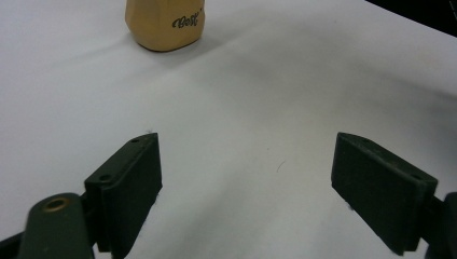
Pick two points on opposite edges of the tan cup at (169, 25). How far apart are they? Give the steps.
Real size ≈ 7.8 cm
Opposite edges: (127, 25), (203, 25)
Size in pixels = 203 − 127 = 76 px
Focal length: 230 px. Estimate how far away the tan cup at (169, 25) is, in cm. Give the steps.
Distance from the camera = focal length × real size ÷ size in pixels = 230 × 7.8 ÷ 76 = 23.6 cm
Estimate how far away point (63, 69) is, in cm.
21.1
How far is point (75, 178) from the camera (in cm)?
15.0
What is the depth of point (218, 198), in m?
0.158
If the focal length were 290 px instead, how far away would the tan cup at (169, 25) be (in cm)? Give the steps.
Distance from the camera = focal length × real size ÷ size in pixels = 290 × 7.8 ÷ 76 = 29.8 cm
